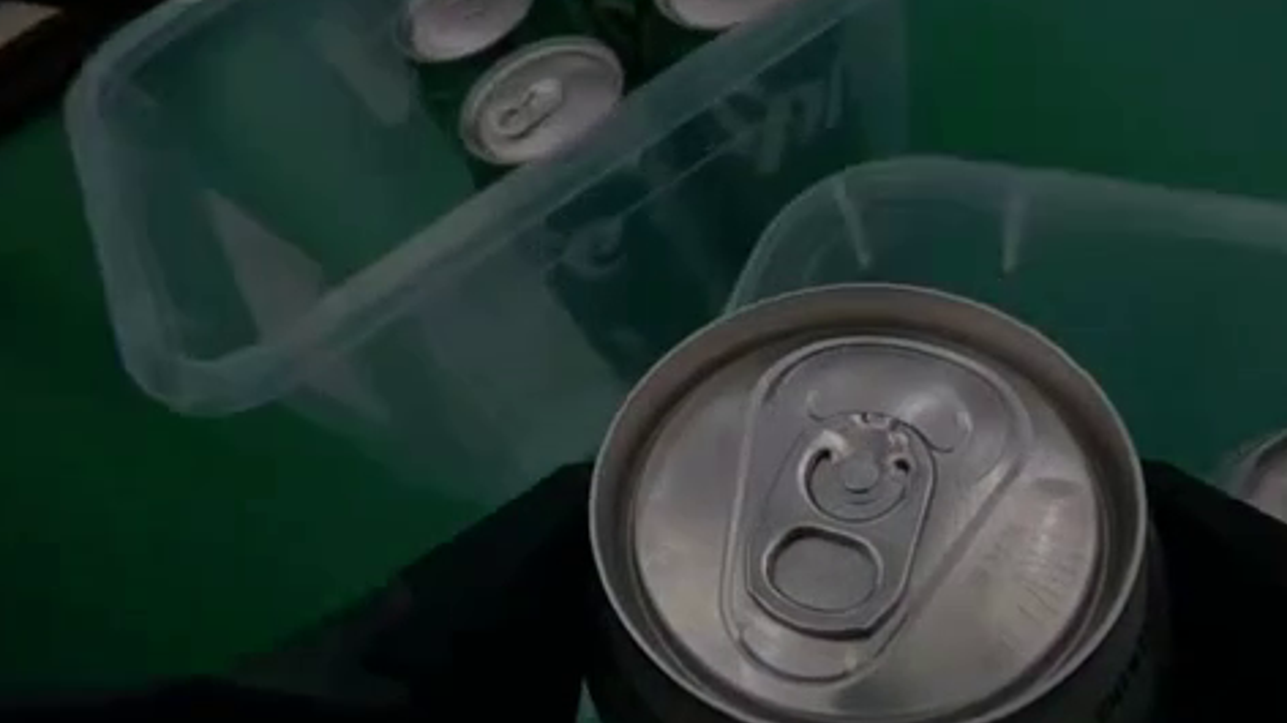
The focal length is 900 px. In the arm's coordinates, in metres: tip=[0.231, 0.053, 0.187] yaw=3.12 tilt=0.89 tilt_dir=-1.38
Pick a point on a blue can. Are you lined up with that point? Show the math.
Blue can: pixel (860, 517)
Spot straight below the gripper: (850, 491)
Offset right in the image ≈ 0.004 m
Offset up in the image ≈ -0.009 m
Image right, in the arm's axes = (cos(yaw), sin(yaw)) = (cos(3.12), sin(3.12)) = (-1.000, 0.022)
Image up, in the arm's axes = (-sin(yaw), cos(yaw)) = (-0.022, -1.000)
Move = offset right × image right + offset up × image up = 0.004 × (-1.000, 0.022) + (-0.009) × (-0.022, -1.000) = (-0.004, 0.009) m
New position = tip + move = (0.231, 0.053) + (-0.004, 0.009) = (0.227, 0.062) m
Distance to move = √((-0.004)² + 0.009²) = 0.010 m
Lined up (within 0.02 m)? 0.010 < 0.02, so yes
